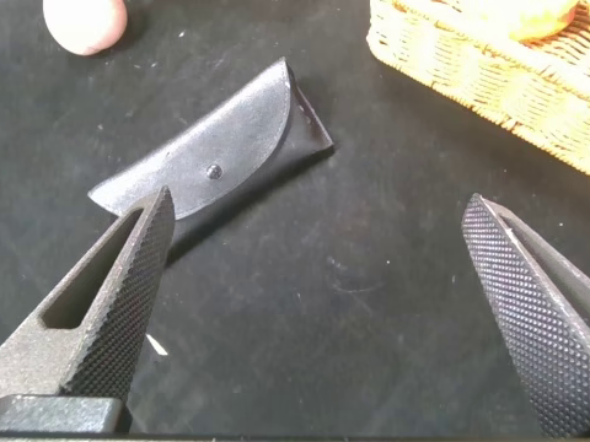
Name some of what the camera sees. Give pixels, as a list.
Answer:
- black glasses case [212,147]

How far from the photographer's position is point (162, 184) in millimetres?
269

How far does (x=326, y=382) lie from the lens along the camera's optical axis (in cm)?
24.5

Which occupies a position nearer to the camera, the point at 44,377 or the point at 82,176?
the point at 44,377

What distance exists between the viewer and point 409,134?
0.925 ft

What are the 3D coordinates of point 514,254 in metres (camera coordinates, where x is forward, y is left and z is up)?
(0.105, -0.057, -0.009)

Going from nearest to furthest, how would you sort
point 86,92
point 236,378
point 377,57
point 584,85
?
point 584,85 → point 236,378 → point 377,57 → point 86,92

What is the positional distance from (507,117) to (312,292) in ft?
0.560

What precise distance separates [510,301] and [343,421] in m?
0.166

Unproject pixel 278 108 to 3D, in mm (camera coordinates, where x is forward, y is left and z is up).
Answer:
(264, 11, 74)

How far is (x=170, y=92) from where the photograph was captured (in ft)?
1.104

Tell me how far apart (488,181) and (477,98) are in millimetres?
55

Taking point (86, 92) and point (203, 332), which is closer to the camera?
point (203, 332)

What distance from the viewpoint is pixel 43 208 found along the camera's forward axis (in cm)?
33.0

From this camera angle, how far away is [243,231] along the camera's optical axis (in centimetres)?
28.3

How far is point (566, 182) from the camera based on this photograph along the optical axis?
0.827 feet

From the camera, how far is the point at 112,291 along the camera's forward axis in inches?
3.58

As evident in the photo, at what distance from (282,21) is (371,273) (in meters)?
0.221
